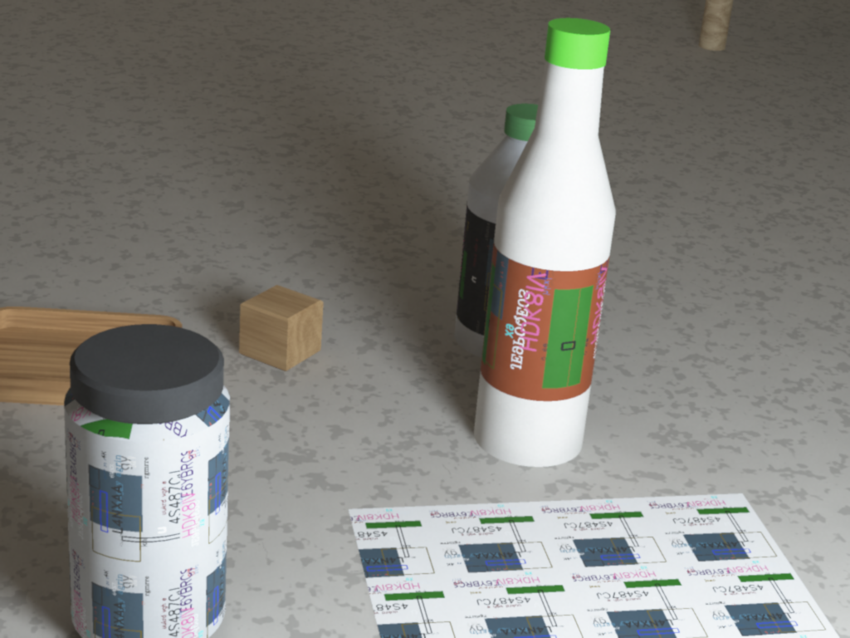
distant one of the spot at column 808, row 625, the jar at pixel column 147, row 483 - the spot at column 808, row 625
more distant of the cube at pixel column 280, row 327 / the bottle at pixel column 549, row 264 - the cube
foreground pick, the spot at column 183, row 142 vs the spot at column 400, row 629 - the spot at column 400, row 629
